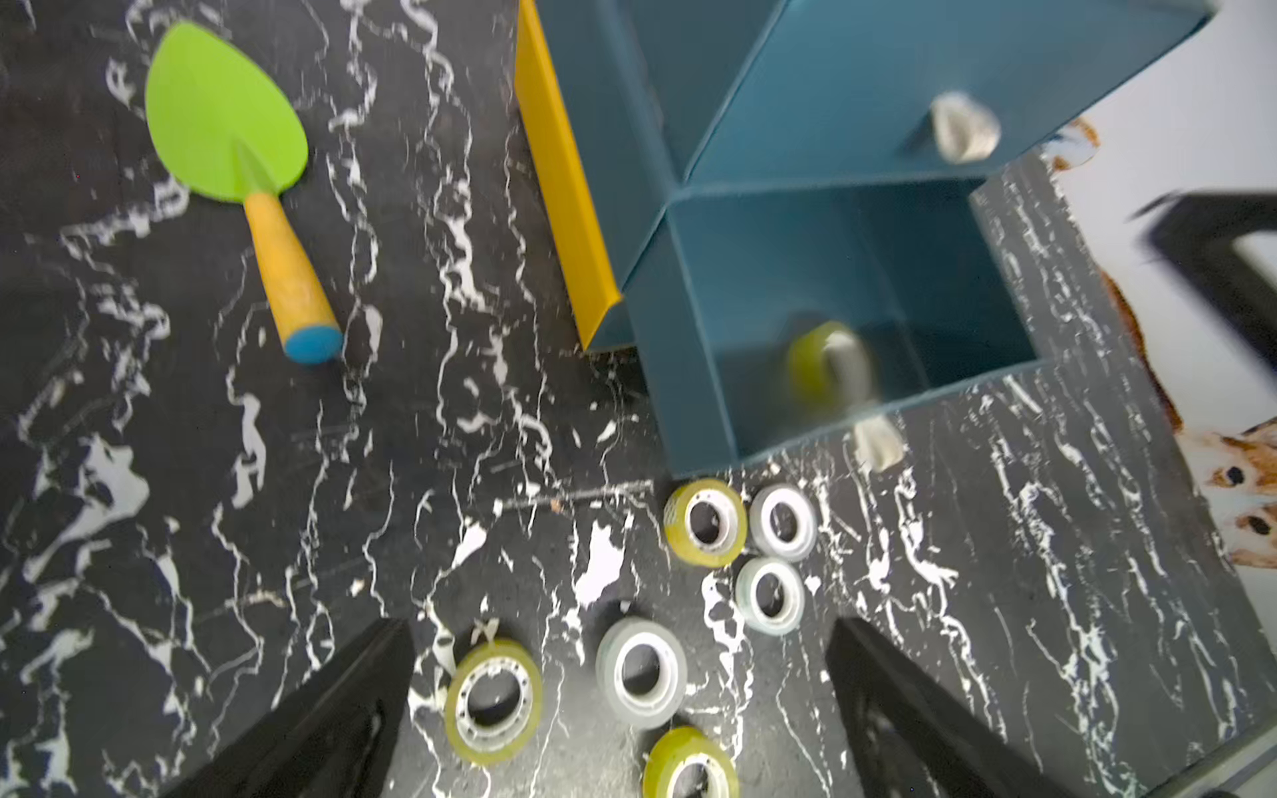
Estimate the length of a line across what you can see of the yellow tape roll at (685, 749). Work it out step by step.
Actual size ≈ 4.4 cm
Edges: (648, 762), (731, 762)
Size in the image = 731 - 648 = 83 px
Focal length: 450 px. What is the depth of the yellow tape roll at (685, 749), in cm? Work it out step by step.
Distance = focal length * actual size / size in the image = 450 * 4.4 / 83 = 23.9 cm
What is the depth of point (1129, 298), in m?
0.539
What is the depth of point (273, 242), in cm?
23.2
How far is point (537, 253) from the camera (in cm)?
30.4
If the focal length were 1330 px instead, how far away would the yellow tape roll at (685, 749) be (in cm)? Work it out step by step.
Distance = focal length * actual size / size in the image = 1330 * 4.4 / 83 = 70.5 cm
